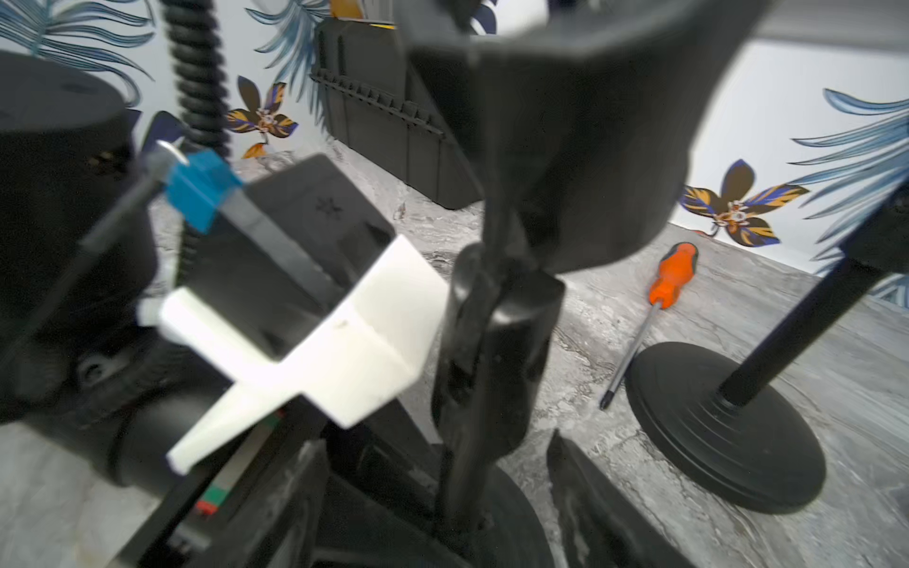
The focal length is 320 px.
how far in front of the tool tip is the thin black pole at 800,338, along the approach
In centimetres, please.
8.6 centimetres along the approach axis.
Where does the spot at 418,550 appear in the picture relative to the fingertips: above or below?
In the picture, the spot at 418,550 is below the fingertips.
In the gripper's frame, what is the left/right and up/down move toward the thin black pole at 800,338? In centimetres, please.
To line the gripper up with the thin black pole at 800,338 in its own frame, it should move 20.3 centimetres to the right and 2.1 centimetres down.
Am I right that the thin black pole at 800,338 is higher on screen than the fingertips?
Yes.
